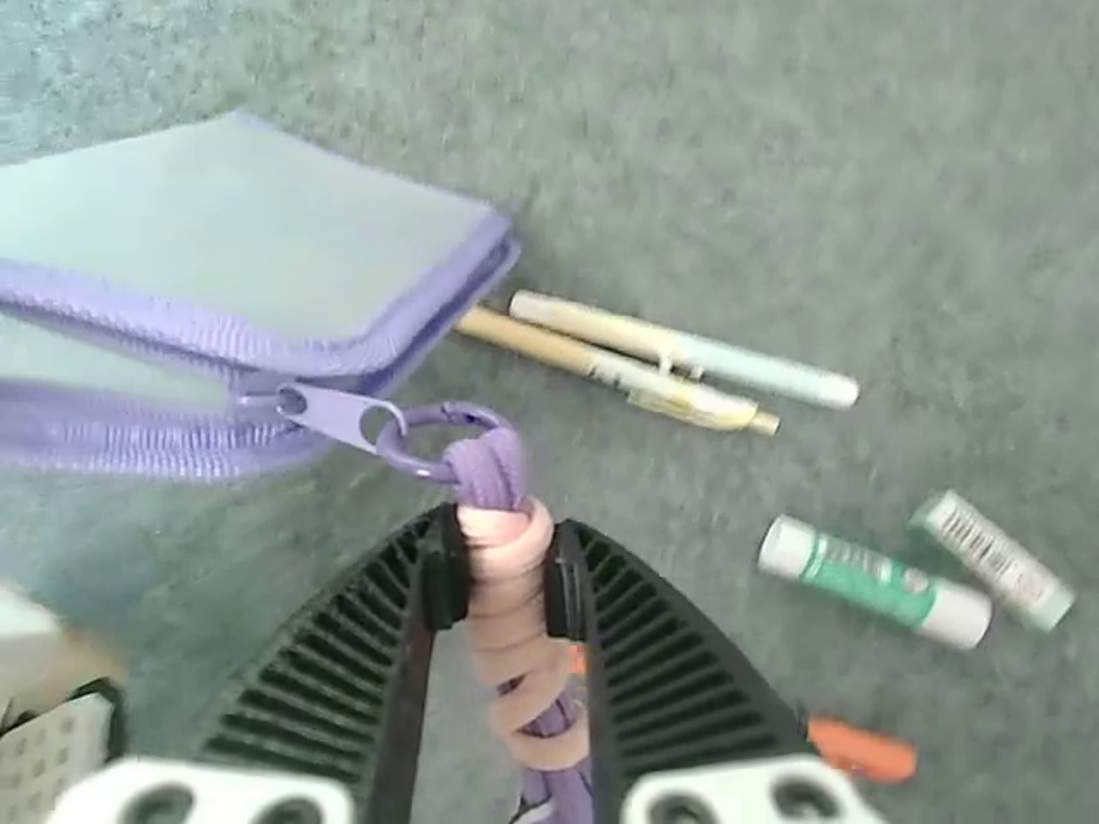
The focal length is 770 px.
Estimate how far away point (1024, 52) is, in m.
0.353
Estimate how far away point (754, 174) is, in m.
0.335
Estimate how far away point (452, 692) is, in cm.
28.6
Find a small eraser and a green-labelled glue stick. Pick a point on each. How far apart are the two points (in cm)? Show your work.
Small eraser: at (989, 553), depth ≈ 28.8 cm
Green-labelled glue stick: at (945, 610), depth ≈ 28.0 cm
Difference in the image plane ≈ 2.8 cm
Depth difference = 28.8 − 28.0 = 0.8 cm
Straight-line distance = √(difference in the image plane² + depth difference²) = √(2.8² + 0.8²) = 2.9 cm
